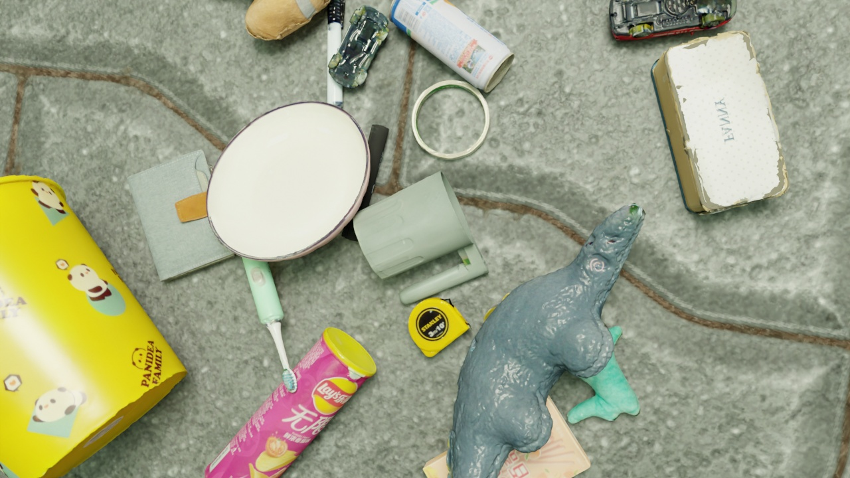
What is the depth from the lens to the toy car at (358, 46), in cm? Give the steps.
Opposite edges: (377, 10), (340, 85)
Actual size across the line of sight ~ 9.2 cm
Apparent size = sqrt((377 - 340)**2 + (85 - 10)**2) = 84 px
Focal length ~ 610 px
Depth = focal length * actual size / apparent size = 610 * 9.2 / 84 = 66.8 cm
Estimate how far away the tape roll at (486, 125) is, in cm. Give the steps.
Opposite edges: (450, 79), (450, 160)
Actual size across the line of sight ~ 8.9 cm
Apparent size = 160 - 79 = 81 px
Depth = focal length * actual size / apparent size = 610 * 8.9 / 81 = 67.0 cm
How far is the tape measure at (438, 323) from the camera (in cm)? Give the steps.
Opposite edges: (413, 341), (456, 308)
Actual size across the line of sight ~ 5.9 cm
Apparent size = sqrt((456 - 413)**2 + (341 - 308)**2) = 54 px
Depth = focal length * actual size / apparent size = 610 * 5.9 / 54 = 66.6 cm
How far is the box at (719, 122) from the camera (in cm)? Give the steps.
Opposite edges: (697, 38), (741, 205)
Actual size across the line of sight ~ 17.1 cm
Apparent size = sqrt((741 - 697)**2 + (205 - 38)**2) = 173 px
Depth = focal length * actual size / apparent size = 610 * 17.1 / 173 = 60.3 cm
